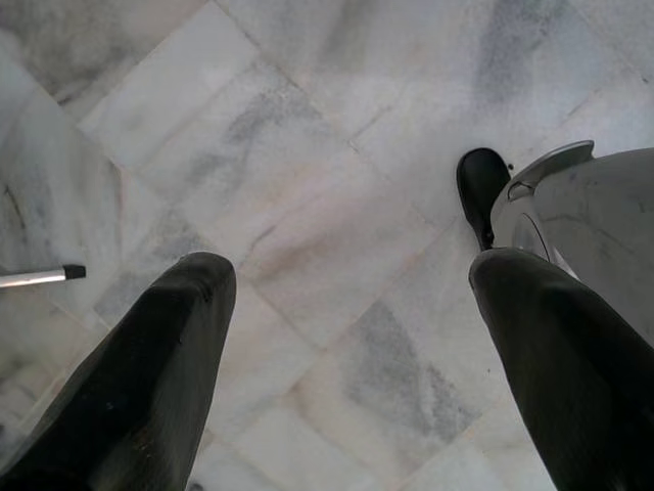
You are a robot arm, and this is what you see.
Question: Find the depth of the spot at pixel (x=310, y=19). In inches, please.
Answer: 22.7 inches

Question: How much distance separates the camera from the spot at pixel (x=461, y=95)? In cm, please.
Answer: 56.2 centimeters

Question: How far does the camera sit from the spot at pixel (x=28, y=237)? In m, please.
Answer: 0.727 meters

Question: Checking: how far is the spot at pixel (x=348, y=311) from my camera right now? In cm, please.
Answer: 64.3 centimeters

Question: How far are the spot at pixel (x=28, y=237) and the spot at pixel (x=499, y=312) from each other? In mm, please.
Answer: 860 millimeters

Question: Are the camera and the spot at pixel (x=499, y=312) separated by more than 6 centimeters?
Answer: yep

